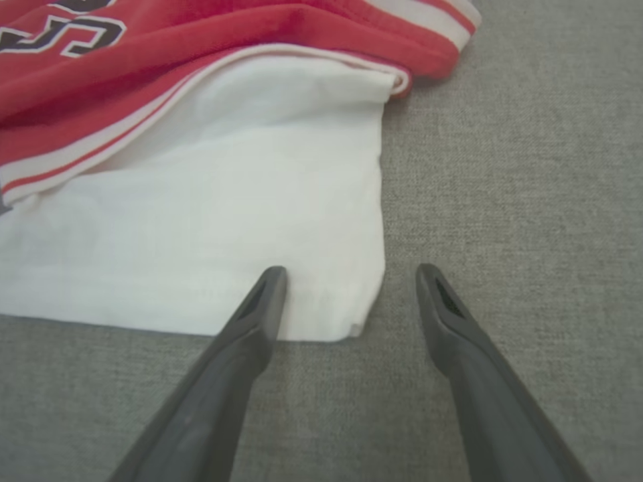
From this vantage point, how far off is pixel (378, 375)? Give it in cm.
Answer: It's 8.5cm away.
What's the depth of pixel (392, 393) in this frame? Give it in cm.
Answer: Depth: 8.2cm.
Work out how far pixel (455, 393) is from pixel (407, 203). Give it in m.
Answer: It comes to 0.062m.
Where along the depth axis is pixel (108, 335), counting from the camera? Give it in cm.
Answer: Maybe 11.4cm.
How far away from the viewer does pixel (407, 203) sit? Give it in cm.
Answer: Close to 10.9cm.
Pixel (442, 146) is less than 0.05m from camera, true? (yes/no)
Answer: no
